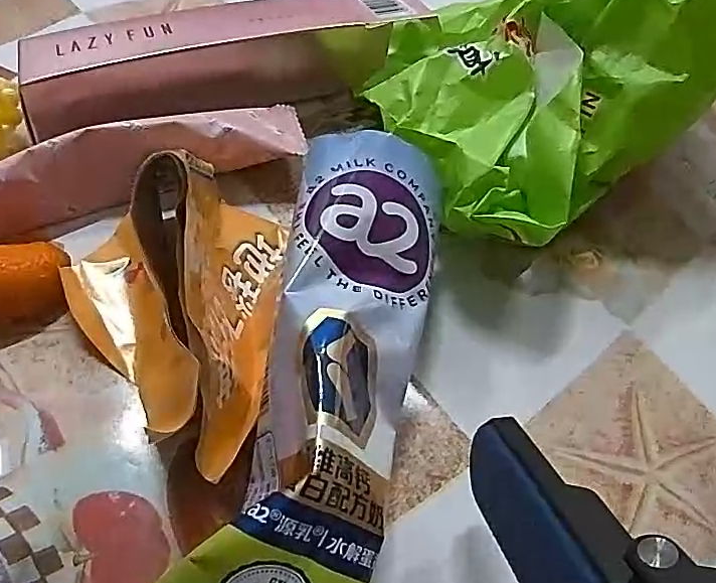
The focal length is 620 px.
The camera sees the point at (572,55) at a depth of 16.9 centimetres.
By my estimate, the point at (383,10) is 21.4 centimetres from the camera.
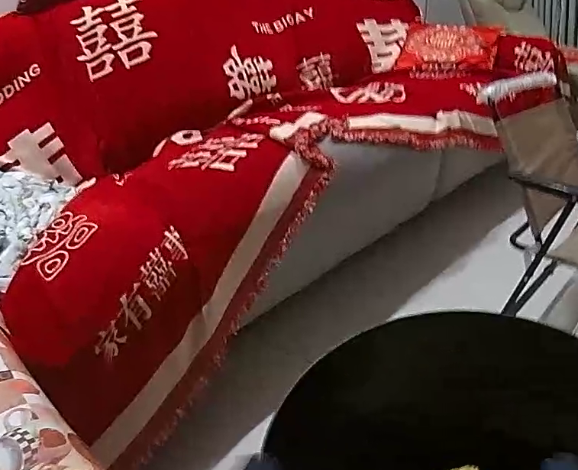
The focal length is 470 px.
The camera sees the point at (466,453) at a depth of 29.5 centimetres.
By my estimate, the point at (523,105) is 93.8 centimetres from the camera.
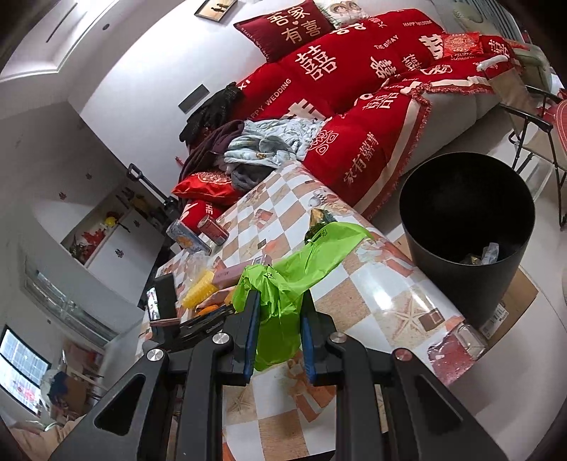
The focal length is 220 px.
The camera sees the point at (181,94) at a depth of 126.7 centimetres.
By my estimate, the point at (224,93) is 110.2 centimetres from the camera.
